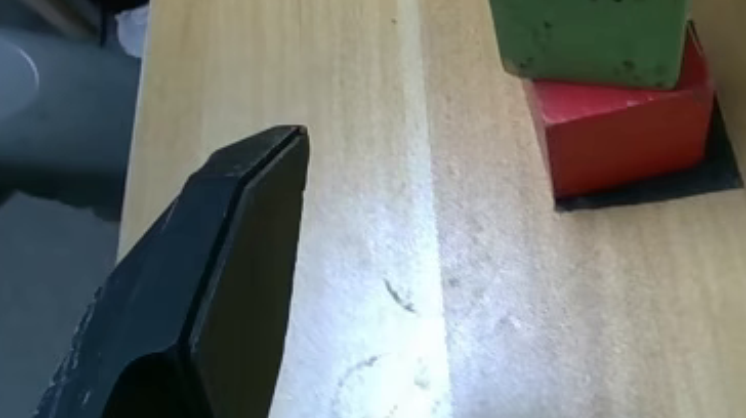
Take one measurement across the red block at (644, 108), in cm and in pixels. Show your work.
True span ≈ 3.8 cm
Edges: (541, 137), (713, 90)
Apparent span = sqrt((713 - 541)^2 + (137 - 90)^2) = 178 px
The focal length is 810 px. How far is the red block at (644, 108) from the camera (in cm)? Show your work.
Depth = focal length * true span / apparent span = 810 * 3.8 / 178 = 17.3 cm
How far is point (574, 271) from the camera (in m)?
0.193
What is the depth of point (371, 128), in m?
0.225
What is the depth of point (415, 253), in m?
0.204
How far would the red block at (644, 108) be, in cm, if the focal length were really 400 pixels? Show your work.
Depth = focal length * true span / apparent span = 400 * 3.8 / 178 = 8.5 cm
